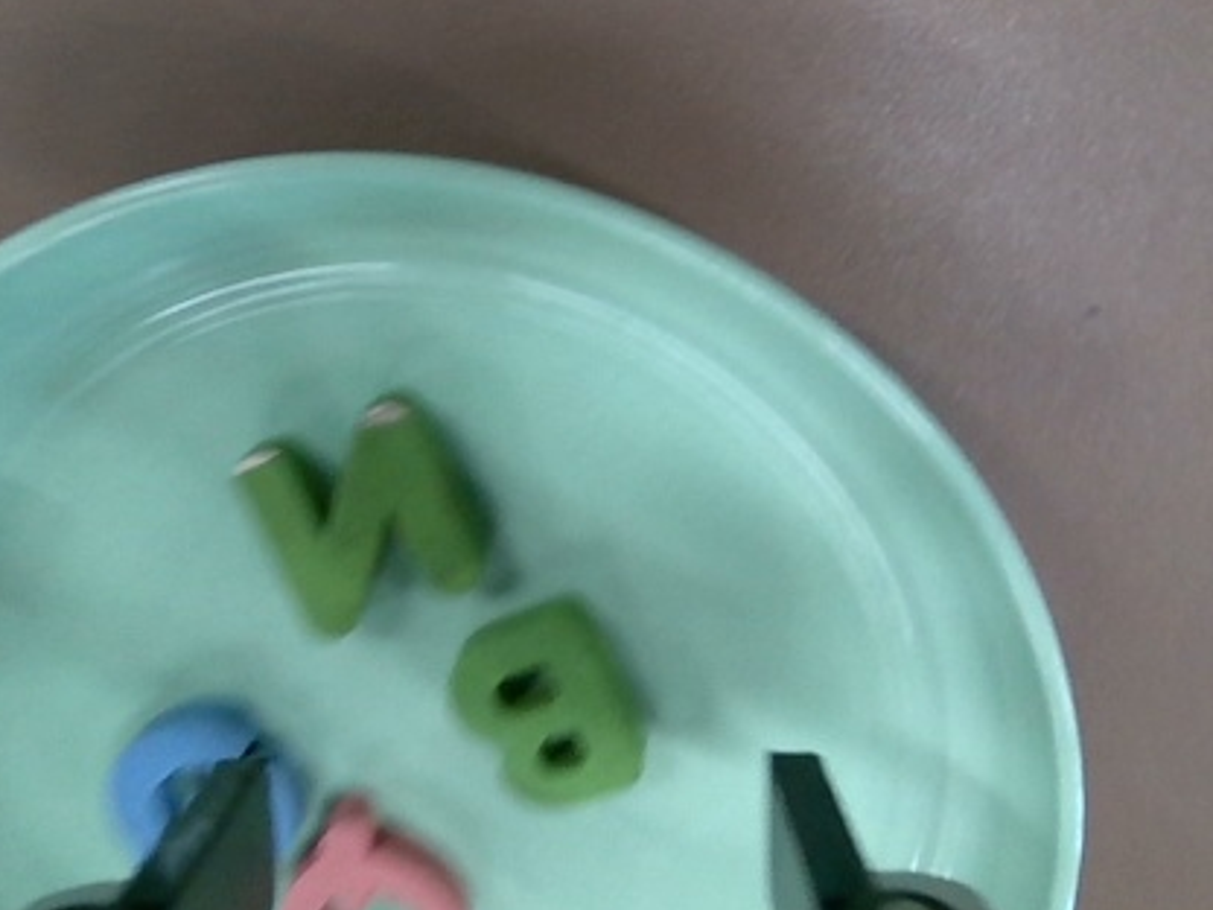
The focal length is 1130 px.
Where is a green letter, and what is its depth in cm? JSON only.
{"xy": [400, 482], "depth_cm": 16.6}
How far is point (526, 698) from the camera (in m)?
0.175
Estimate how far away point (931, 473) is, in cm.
14.6
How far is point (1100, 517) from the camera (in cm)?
17.0
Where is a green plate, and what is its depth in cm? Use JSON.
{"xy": [7, 558], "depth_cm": 17.9}
